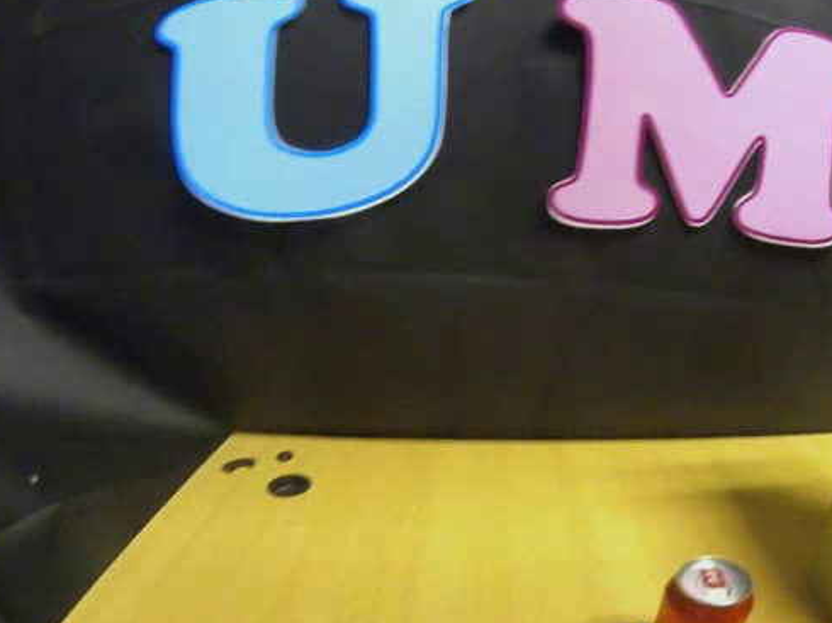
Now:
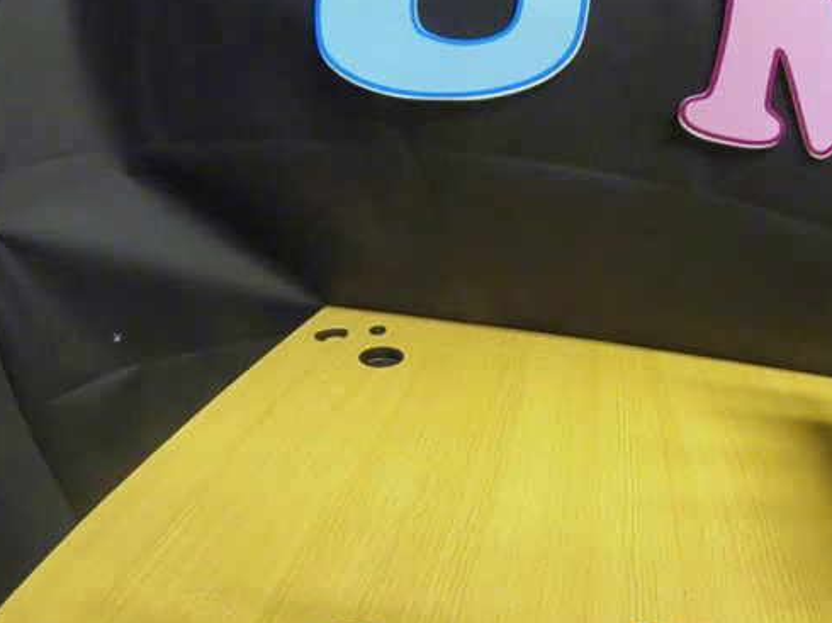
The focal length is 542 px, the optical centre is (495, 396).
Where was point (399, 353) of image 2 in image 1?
[307, 480]
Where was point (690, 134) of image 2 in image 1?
[562, 223]
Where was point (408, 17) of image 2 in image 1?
[265, 130]
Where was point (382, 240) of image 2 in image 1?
[272, 363]
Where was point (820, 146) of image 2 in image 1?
[698, 213]
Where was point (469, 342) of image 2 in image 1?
[375, 458]
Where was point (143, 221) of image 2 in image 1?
[42, 359]
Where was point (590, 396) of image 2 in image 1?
[498, 499]
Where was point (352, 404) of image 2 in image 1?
[270, 528]
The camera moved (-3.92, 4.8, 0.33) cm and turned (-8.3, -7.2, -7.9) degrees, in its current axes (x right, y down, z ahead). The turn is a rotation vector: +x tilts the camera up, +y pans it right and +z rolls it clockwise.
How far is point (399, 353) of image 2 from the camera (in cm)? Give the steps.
In image 1: (307, 480)
Lens distortion: too large to triangulate
Estimated depth ≈ 64.8 cm
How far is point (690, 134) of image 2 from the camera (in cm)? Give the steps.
In image 1: (562, 223)
Lens distortion: too large to triangulate
Estimated depth ≈ 48.4 cm
